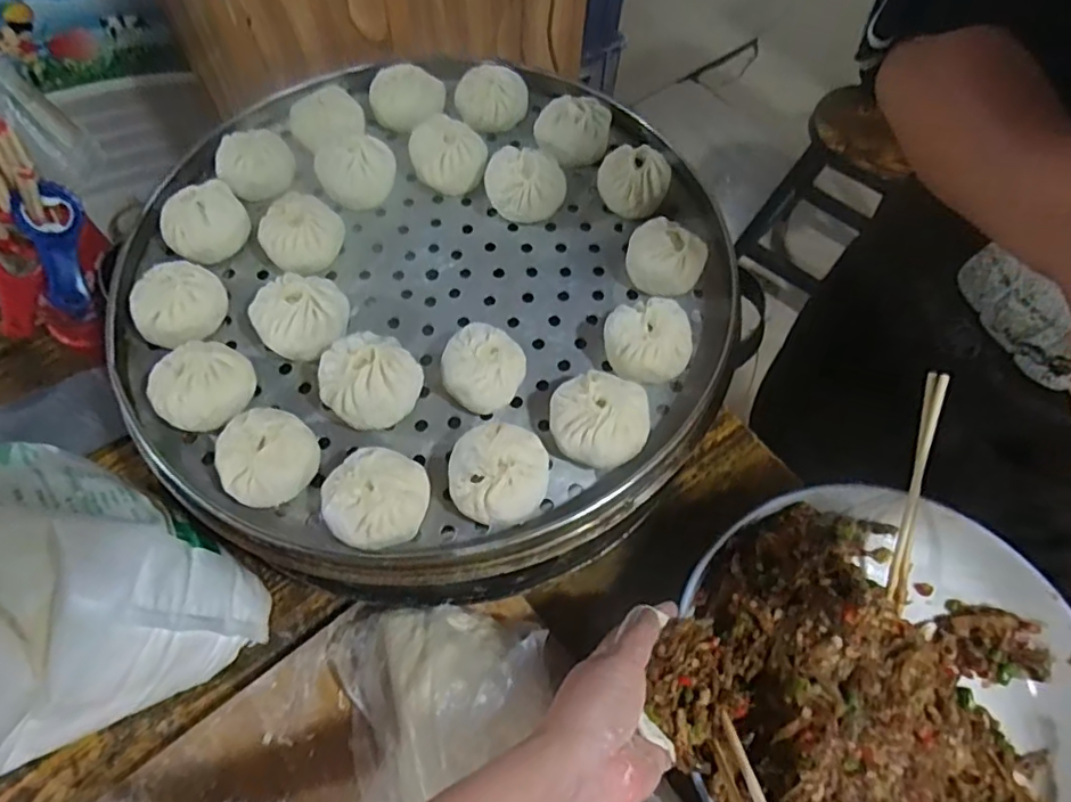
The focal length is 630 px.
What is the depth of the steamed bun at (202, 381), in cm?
45.9
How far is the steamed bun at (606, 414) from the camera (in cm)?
45.3
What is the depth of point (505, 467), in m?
0.410
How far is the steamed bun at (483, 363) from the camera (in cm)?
46.8
